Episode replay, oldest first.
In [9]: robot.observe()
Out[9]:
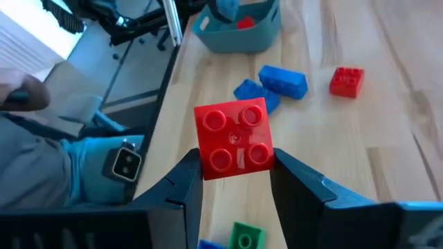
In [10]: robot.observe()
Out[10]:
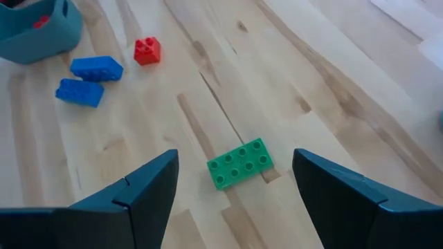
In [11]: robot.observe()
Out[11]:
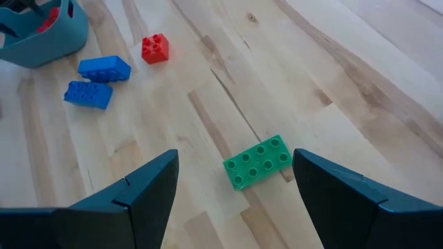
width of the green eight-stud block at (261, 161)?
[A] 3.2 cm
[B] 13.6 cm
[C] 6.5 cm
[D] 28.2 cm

A

